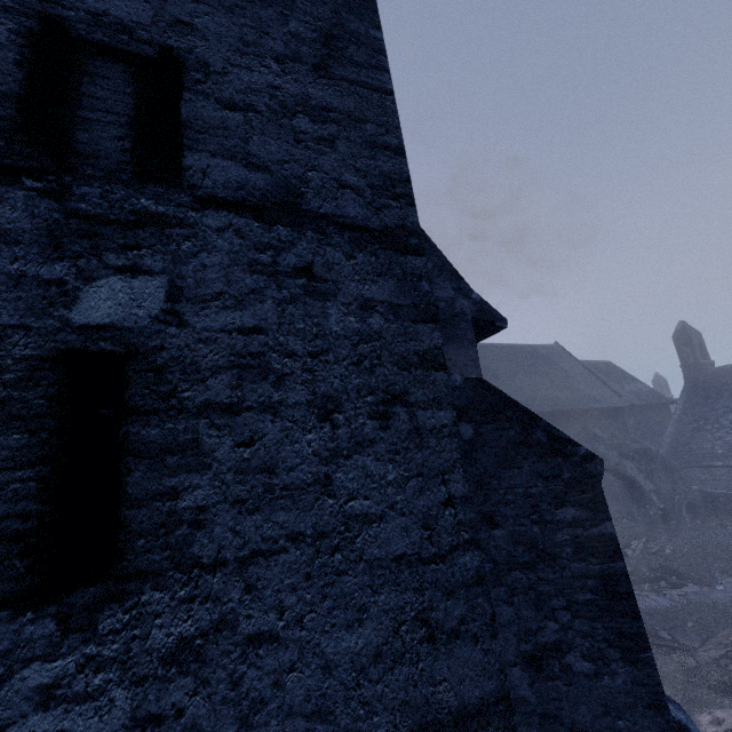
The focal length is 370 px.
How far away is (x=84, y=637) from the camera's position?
119cm

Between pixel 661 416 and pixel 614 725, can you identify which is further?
pixel 661 416

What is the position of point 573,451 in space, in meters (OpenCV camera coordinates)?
(2.54, 1.04, 4.48)

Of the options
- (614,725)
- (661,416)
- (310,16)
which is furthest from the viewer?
(661,416)

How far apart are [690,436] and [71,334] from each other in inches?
1278

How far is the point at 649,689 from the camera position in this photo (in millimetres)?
3877

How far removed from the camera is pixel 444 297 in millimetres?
5410

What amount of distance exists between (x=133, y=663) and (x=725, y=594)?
55.8ft

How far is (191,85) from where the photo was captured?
1930mm

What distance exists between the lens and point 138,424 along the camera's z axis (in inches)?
55.7

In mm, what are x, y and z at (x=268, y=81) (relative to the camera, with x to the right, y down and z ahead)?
(-570, -1658, 2135)

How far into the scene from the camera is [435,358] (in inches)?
80.5

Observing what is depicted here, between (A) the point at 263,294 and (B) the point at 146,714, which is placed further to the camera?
(A) the point at 263,294

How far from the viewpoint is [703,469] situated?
73.0 feet

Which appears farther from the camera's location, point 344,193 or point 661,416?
point 661,416

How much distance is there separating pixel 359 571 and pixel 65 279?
1.70m

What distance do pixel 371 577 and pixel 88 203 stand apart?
2020 millimetres

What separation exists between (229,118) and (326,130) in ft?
1.83

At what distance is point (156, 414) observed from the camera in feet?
4.75

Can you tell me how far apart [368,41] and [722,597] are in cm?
1684

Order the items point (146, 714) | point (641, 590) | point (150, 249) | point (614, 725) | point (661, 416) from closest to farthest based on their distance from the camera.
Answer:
point (146, 714)
point (150, 249)
point (614, 725)
point (641, 590)
point (661, 416)

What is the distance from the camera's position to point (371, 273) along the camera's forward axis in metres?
2.04

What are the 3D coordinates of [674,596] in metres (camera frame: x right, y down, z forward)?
(9.77, 7.31, 11.60)
